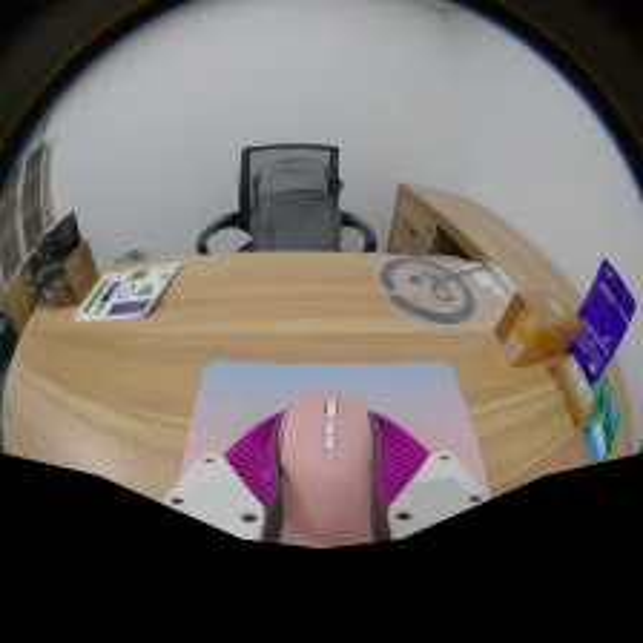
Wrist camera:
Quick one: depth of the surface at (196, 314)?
12 inches
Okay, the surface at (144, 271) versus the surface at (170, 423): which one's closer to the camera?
The surface at (170, 423)
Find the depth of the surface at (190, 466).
6 inches
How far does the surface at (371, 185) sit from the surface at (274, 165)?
30 inches
